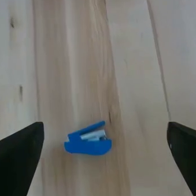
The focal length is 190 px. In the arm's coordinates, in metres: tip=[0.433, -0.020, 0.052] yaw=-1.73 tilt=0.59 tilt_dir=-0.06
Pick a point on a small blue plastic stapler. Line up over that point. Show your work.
Small blue plastic stapler: at (88, 141)
Going straight down, the gripper lands at: (106, 134)
Gap right in the image ≈ -0.015 m
Gap up in the image ≈ -0.006 m
Image right, in the arm's axes = (cos(yaw), sin(yaw)) = (cos(-1.73), sin(-1.73)) = (-0.159, -0.987)
Image up, in the arm's axes = (-sin(yaw), cos(yaw)) = (0.987, -0.159)
Move = gap right × image right + gap up × image up = -0.015 × (-0.159, -0.987) + (-0.006) × (0.987, -0.159) = (-0.004, 0.016) m
New position = tip + move = (0.433, -0.020) + (-0.004, 0.016) = (0.429, -0.004) m
Length of the move = √((-0.004)² + 0.016²) = 0.016 m
Lined up already (within 0.02 m)? 0.016 < 0.02, so yes
